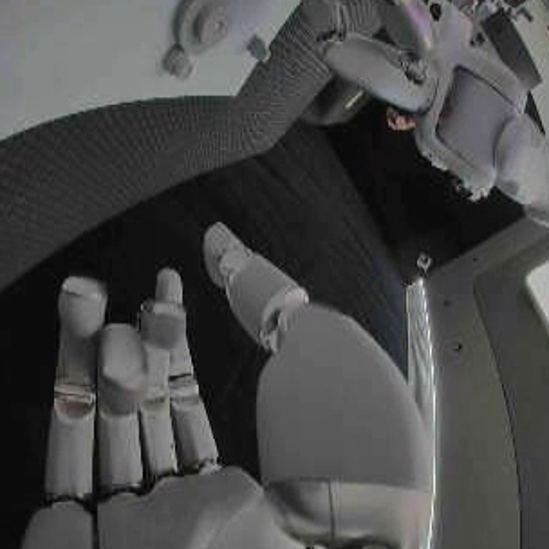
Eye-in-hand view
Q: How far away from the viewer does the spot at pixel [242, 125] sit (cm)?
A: about 46.4 cm
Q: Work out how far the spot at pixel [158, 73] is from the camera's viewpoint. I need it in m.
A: about 0.179 m
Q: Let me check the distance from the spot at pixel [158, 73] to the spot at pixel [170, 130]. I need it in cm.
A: about 10.0 cm
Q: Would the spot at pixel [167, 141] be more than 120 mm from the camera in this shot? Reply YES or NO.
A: YES
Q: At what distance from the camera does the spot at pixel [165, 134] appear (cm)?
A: about 27.1 cm
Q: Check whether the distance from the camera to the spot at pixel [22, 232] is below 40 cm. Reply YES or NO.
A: YES
